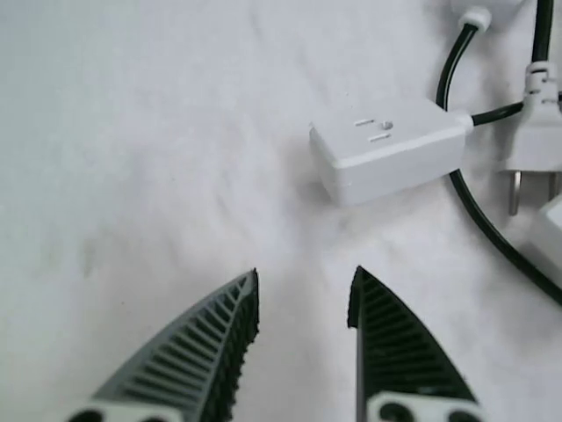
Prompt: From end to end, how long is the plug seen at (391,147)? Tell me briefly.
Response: The true length of the plug seen at (391,147), not its pixel size, is 2 inches.

